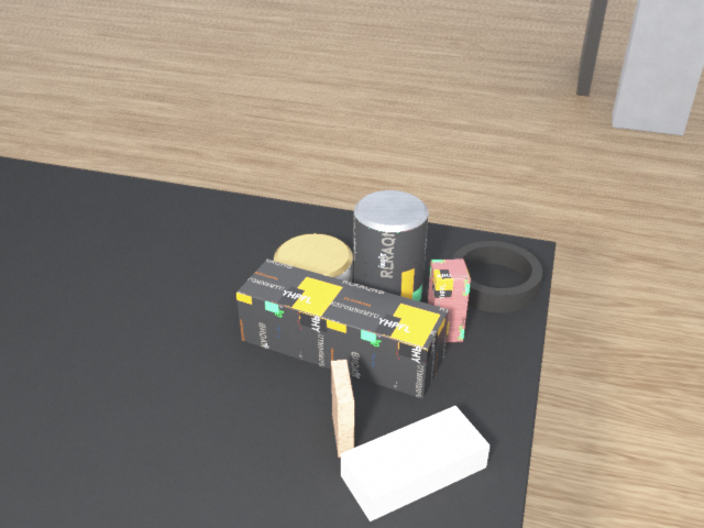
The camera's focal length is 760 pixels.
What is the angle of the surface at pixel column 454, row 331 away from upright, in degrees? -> 0 deg.
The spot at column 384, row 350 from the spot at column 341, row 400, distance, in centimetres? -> 9.3 centimeters.
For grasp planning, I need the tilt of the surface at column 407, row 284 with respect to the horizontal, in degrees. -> 90 deg.
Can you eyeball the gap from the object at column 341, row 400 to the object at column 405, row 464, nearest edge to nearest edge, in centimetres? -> 1.3 centimeters.
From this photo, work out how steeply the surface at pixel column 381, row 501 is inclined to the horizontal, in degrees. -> 89 deg.
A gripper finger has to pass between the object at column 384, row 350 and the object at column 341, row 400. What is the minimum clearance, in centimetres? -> 4.5 centimeters.
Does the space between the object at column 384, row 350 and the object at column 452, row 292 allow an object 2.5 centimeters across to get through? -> No.
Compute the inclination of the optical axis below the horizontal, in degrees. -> 36 deg.
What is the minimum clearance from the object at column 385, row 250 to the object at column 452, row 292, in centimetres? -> 2.3 centimeters.
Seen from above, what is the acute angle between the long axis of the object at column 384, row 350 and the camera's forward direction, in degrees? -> 66 deg.
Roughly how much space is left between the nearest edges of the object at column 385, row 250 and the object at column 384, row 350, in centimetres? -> 3.3 centimeters.
